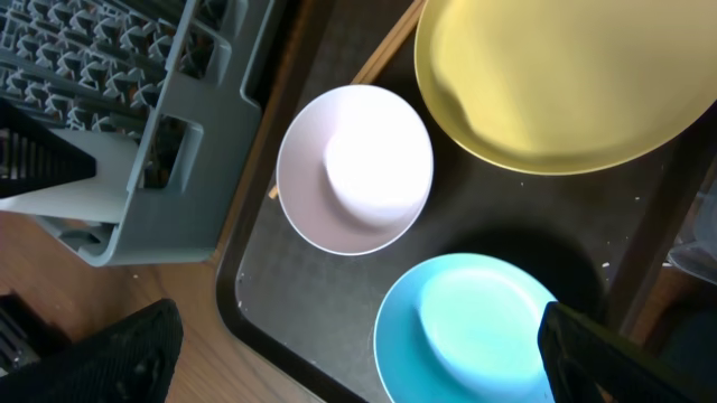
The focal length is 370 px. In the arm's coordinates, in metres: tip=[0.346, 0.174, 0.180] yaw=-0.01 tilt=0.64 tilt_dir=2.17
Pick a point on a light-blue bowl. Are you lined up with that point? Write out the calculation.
Light-blue bowl: at (462, 309)
Spot straight below the gripper: (452, 271)
Offset right in the image ≈ 0.003 m
Offset up in the image ≈ -0.029 m
Image right, in the arm's axes = (cos(yaw), sin(yaw)) = (cos(-0.01), sin(-0.01)) = (1.000, -0.010)
Image up, in the arm's axes = (-sin(yaw), cos(yaw)) = (0.010, 1.000)
Move = offset right · image right + offset up · image up = 0.003 · (1.000, -0.010) + (-0.029) · (0.010, 1.000) = (0.003, -0.029) m
Goal = tip + move = (0.346, 0.174) + (0.003, -0.029) = (0.349, 0.145) m
Distance to move = √(0.003² + (-0.029)²) = 0.029 m
Lined up (within 0.02 m)? 0.029 ≥ 0.02, so no
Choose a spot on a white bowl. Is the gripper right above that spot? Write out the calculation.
White bowl: at (354, 166)
Spot straight below the gripper: (452, 271)
Offset right in the image ≈ -0.081 m
Offset up in the image ≈ 0.080 m
Image right, in the arm's axes = (cos(yaw), sin(yaw)) = (cos(-0.01), sin(-0.01)) = (1.000, -0.010)
Image up, in the arm's axes = (-sin(yaw), cos(yaw)) = (0.010, 1.000)
Move = offset right · image right + offset up · image up = -0.081 · (1.000, -0.010) + 0.080 · (0.010, 1.000) = (-0.080, 0.081) m
Goal = tip + move = (0.346, 0.174) + (-0.080, 0.081) = (0.266, 0.255) m
Distance to move = √((-0.080)² + 0.081²) = 0.114 m
Lined up (within 0.02 m)? 0.114 ≥ 0.02, so no
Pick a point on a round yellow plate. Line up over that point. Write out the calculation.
Round yellow plate: at (566, 83)
Spot straight below the gripper: (452, 271)
Offset right in the image ≈ 0.075 m
Offset up in the image ≈ 0.127 m
Image right, in the arm's axes = (cos(yaw), sin(yaw)) = (cos(-0.01), sin(-0.01)) = (1.000, -0.010)
Image up, in the arm's axes = (-sin(yaw), cos(yaw)) = (0.010, 1.000)
Move = offset right · image right + offset up · image up = 0.075 · (1.000, -0.010) + 0.127 · (0.010, 1.000) = (0.076, 0.126) m
Goal = tip + move = (0.346, 0.174) + (0.076, 0.126) = (0.422, 0.300) m
Distance to move = √(0.076² + 0.126²) = 0.147 m
Lined up before moving (within 0.02 m)? 0.147 ≥ 0.02, so no
